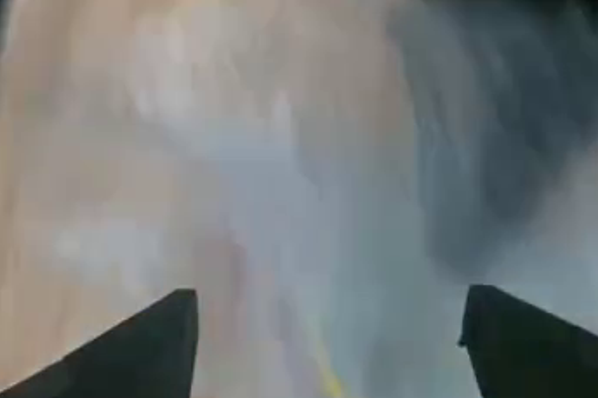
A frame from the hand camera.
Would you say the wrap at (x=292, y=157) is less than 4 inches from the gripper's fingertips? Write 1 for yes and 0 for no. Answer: 0
